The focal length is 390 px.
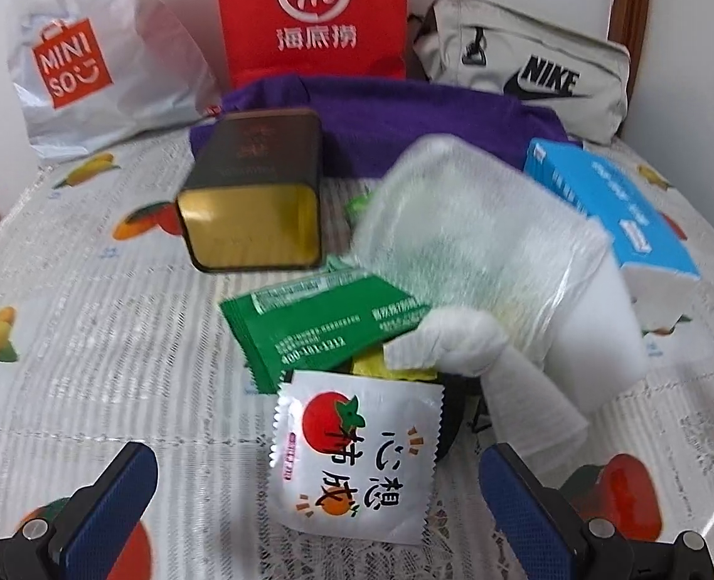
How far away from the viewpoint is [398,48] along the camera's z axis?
421 mm

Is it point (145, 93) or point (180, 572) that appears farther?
point (145, 93)

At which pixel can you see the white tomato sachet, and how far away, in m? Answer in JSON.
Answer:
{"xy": [357, 458], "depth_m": 0.129}

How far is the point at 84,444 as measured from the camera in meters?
0.14

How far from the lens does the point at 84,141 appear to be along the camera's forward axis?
14.11 inches

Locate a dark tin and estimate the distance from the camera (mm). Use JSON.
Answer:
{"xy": [257, 194], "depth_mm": 193}

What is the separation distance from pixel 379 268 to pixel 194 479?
126mm

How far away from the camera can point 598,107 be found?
0.44 meters

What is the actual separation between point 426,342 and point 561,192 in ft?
0.60

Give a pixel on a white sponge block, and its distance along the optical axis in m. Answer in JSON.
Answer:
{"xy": [602, 320], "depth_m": 0.147}

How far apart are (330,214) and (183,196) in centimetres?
11.4

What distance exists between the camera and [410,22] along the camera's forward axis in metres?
0.49

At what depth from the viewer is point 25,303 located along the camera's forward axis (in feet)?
0.67

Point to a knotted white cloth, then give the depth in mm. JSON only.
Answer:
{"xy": [476, 345], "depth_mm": 138}

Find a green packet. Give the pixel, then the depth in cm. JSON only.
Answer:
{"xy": [314, 320], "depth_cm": 16.0}

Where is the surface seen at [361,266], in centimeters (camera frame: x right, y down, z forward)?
(0.2, -1.1, 18.4)

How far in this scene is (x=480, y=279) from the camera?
0.523 ft

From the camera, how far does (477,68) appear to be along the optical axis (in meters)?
0.44

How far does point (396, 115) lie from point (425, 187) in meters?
0.29

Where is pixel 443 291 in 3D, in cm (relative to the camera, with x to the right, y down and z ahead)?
(3.8, 0.0, 16.6)

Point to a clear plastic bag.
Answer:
[476,232]

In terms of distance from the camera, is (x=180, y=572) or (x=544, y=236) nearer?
(x=180, y=572)

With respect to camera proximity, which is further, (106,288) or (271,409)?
(106,288)
